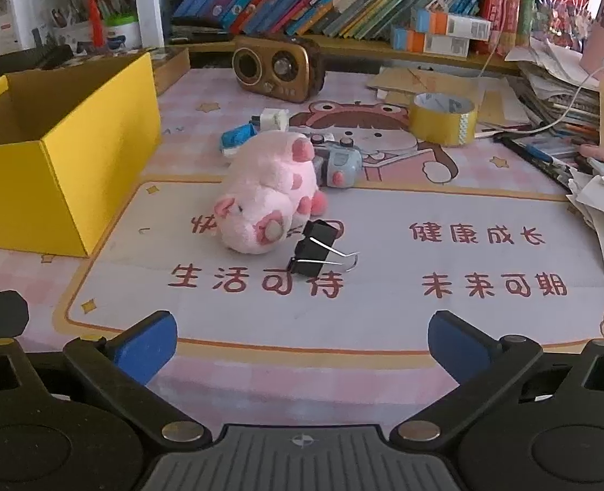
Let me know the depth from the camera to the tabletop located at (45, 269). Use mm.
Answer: Around 306 millimeters.
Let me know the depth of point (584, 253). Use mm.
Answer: Around 323 millimeters.
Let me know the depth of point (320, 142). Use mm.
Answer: Around 382 millimeters.
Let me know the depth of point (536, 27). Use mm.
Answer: Around 577 millimeters.
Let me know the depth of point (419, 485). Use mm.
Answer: Around 46 millimeters.
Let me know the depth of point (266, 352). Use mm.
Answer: Around 260 millimeters.
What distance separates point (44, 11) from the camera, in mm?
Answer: Estimated at 749 millimeters.
